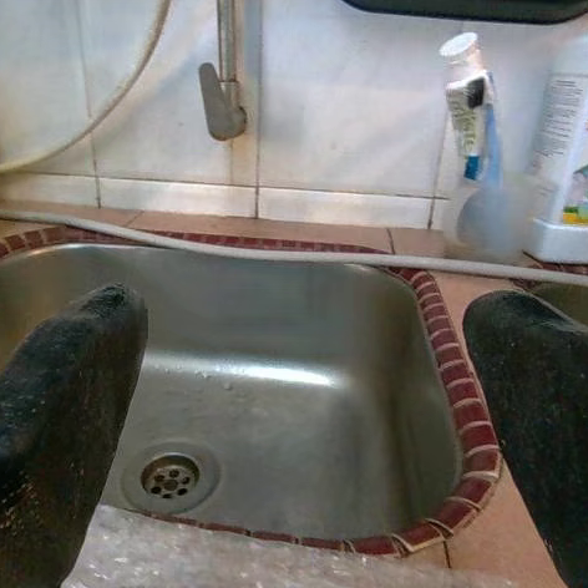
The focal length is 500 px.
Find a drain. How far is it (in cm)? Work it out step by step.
Location: (168, 476)
Edge pixels: (141, 477), (198, 477)
Size in the image = 198 − 141 = 57 px
Real size ≈ 5.1 cm
Distance = focal length × real size ÷ size in the image = 500 × 5.1 ÷ 57 = 44.7 cm
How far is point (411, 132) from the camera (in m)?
0.512
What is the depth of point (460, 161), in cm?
43.5
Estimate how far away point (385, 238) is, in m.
0.522
